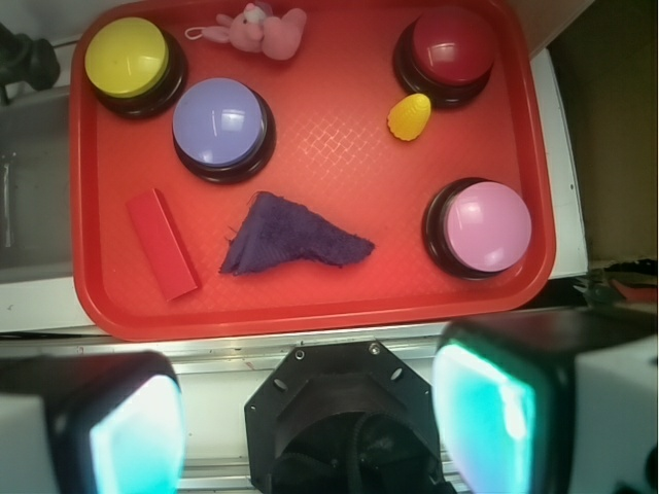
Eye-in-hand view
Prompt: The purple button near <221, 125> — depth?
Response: The estimated depth of the purple button near <221, 125> from the camera is 265 mm.

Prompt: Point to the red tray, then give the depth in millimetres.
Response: <308, 310>, 287 mm

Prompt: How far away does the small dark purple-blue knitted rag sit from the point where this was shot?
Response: The distance from the camera to the small dark purple-blue knitted rag is 281 mm.

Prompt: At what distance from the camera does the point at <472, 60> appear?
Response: From the lens, the point at <472, 60> is about 270 mm away.

